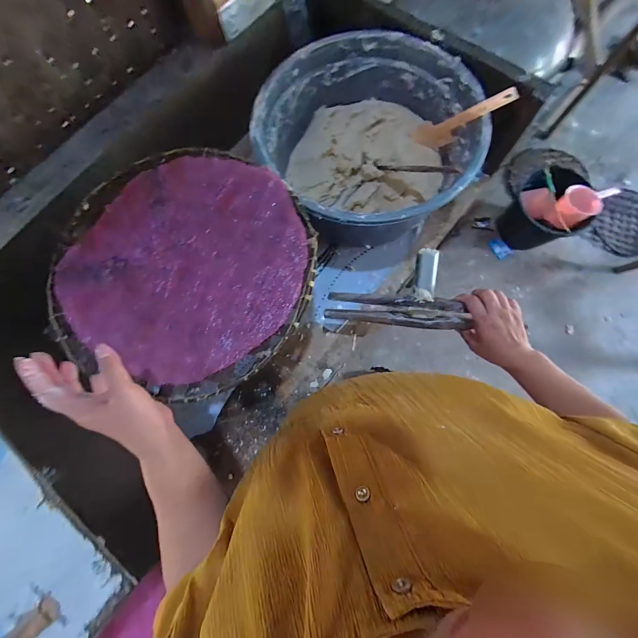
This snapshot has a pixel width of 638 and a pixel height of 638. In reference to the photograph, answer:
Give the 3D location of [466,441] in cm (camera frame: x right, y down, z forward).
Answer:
(12.0, 10.0, 24.0)

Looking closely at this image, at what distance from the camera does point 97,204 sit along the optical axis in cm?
46.2

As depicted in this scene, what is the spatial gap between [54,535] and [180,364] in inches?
8.85

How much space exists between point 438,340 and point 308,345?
905 mm

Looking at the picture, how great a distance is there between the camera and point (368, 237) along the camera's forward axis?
0.641 m

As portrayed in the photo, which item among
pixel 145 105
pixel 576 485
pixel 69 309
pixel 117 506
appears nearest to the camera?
pixel 576 485

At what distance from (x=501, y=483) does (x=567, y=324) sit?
166.0 cm

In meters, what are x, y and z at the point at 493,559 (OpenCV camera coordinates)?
(0.100, 0.138, 0.169)

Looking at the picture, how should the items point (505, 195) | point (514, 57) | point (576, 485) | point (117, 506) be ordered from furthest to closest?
point (505, 195) → point (514, 57) → point (117, 506) → point (576, 485)

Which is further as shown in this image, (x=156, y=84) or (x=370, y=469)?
(x=156, y=84)

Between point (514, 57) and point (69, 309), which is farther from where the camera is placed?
point (514, 57)

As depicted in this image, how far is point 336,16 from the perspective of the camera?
25.49 inches

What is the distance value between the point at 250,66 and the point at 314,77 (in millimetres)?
168

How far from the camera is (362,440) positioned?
0.270m

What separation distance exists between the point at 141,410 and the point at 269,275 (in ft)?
0.750

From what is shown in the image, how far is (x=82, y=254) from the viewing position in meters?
0.444

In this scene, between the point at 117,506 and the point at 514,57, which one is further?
the point at 514,57

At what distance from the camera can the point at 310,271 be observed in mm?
418

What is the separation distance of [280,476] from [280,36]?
2.848 feet

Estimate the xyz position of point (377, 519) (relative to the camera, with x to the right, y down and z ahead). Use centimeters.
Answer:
(4.2, 14.4, 21.2)

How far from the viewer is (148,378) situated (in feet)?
1.302

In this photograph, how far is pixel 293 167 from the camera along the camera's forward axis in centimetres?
72.0

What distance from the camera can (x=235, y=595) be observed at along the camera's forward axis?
0.204 meters
